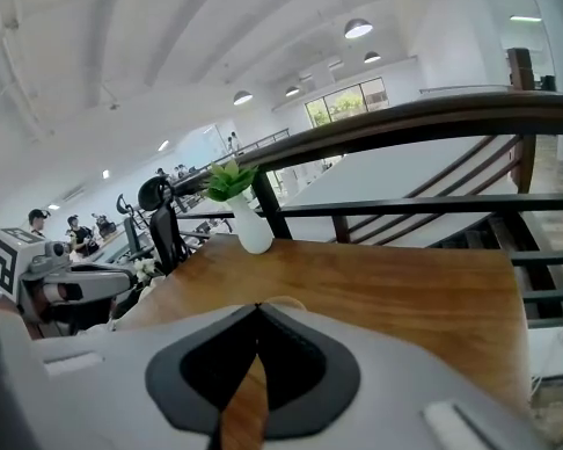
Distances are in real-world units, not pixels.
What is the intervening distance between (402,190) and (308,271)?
1778mm

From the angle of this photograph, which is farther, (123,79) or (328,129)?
(123,79)

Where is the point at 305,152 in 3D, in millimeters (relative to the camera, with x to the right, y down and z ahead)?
(66, -192, 448)

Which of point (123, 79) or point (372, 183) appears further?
point (123, 79)

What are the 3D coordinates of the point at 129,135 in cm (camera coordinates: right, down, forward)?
(-397.2, -238.8, 330.9)

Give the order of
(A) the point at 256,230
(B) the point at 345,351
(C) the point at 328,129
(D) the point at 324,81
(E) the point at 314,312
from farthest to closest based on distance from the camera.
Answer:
1. (D) the point at 324,81
2. (A) the point at 256,230
3. (C) the point at 328,129
4. (E) the point at 314,312
5. (B) the point at 345,351

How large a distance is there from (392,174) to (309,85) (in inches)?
217.18

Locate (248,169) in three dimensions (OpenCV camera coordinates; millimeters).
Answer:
(-91, -154, 469)

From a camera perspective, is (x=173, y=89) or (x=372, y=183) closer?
(x=372, y=183)

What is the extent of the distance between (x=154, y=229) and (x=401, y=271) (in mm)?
886

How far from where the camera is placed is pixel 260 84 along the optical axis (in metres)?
5.01

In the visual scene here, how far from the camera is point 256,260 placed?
0.55 m

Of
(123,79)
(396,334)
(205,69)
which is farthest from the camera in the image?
(205,69)

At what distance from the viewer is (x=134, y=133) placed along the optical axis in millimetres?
3400

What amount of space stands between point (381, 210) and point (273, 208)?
362 millimetres

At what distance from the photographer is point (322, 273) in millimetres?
411

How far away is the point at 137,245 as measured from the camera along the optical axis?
3.946ft

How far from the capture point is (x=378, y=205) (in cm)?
44.7

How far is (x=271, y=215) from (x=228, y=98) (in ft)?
19.02

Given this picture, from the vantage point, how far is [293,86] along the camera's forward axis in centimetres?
522.3

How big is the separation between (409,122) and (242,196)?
0.45 metres

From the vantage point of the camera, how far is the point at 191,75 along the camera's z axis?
3.43 meters

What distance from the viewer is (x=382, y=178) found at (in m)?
1.70
